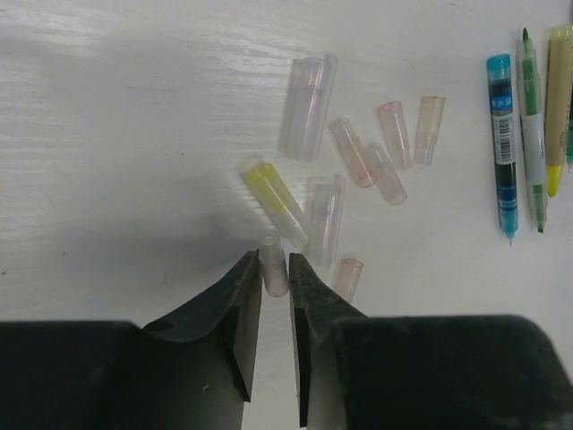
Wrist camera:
Q: what's the side-to-side gap from the fingers to the yellow pen at <560, 76>
(in centimeters) A rough figure will do. Leave out the unit. Use signs: + is right.
A: 16
Q: How far left or right of the fingertips is the green pen at <530, 84>, in centimeters? A rough figure will do. Leave out the unit. Positive means right.
A: 14
Q: I want to know the distance between the gripper fingertips and the blue pen at <500, 63>. (in centimeters) A rough figure will do. Leave out the unit.
A: 15
Q: How much further along its pointing direction must the tool tip go to reach the level of the yellow pen at <560, 76>, in centimeters? A rough figure will do. Leave out the unit.
A: 10
Q: After going 6.8 cm forward, am I still short of the green pen at <530, 84>? (Y/N)
A: Y.
